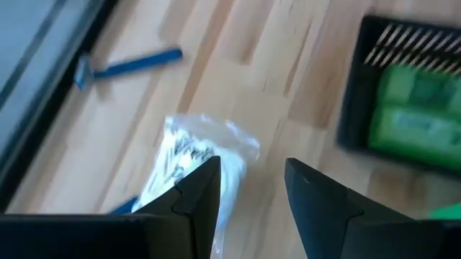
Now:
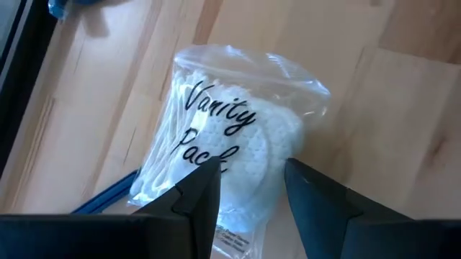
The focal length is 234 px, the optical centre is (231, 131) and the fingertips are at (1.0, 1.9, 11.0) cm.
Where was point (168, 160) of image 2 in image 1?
[162, 188]
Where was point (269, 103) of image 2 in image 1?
[226, 151]
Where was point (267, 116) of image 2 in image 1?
[225, 158]
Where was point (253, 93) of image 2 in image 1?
[216, 145]
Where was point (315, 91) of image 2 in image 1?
[252, 145]
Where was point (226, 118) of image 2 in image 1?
[201, 160]
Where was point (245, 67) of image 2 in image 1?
[212, 129]
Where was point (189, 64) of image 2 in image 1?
[176, 125]
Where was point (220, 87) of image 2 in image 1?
[196, 141]
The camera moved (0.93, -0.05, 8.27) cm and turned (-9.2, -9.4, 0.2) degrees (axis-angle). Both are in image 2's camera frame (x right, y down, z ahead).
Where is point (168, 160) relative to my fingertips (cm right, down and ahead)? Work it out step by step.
Match in image 1: (162, 188)
Lens distortion: small
With the camera's turn undone = (162, 188) rotated by (9.2, 9.4, -0.2) degrees = (204, 148)
Disparity in x = 204 − 168 = 36 px
Pixels from centre = 204 − 231 = -27 px
Depth = (focal length × move right − pixels from centre × move ahead) ÷ disparity = (234 × 0.93 − (-27) × 8.27) ÷ 36 = (217.62 − (-223.29)) ÷ 36 = 440.91 ÷ 36 = 12.2 cm
Right of the camera = (x − centre x) × depth ÷ focal length = (168 − 231) × 12.2 ÷ 234 = -3.3 cm
Down from the camera = (y − centre y) × depth ÷ focal length = (160 − 131) × 12.2 ÷ 234 = 1.5 cm
From the fingertips = (right, down, depth) − fingertips = (-3.3, 1.5, 12.2) − (1.0, 1.9, 11.0) = (-4.3, -0.4, 1.2) cm
Between the fingers? maybe
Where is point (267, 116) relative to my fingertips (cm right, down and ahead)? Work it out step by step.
Match in image 1: (225, 158)
Lens distortion: small
With the camera's turn undone = (225, 158) rotated by (9.2, 9.4, -0.2) degrees = (264, 120)
Disparity in y = 120 − 116 = 4 px, too small to triangulate
Depth ≈ 11.2 cm
Right of the camera = (x − centre x) × depth ÷ focal length = (267 − 231) × 11.2 ÷ 234 = 1.7 cm
Down from the camera = (y − centre y) × depth ÷ focal length = (116 − 131) × 11.2 ÷ 234 = -0.7 cm
From the fingertips = (right, down, depth) − fingertips = (1.7, -0.7, 11.2) − (1.0, 1.9, 11.0) = (0.7, -2.6, 0.2) cm
Between the fingers? no
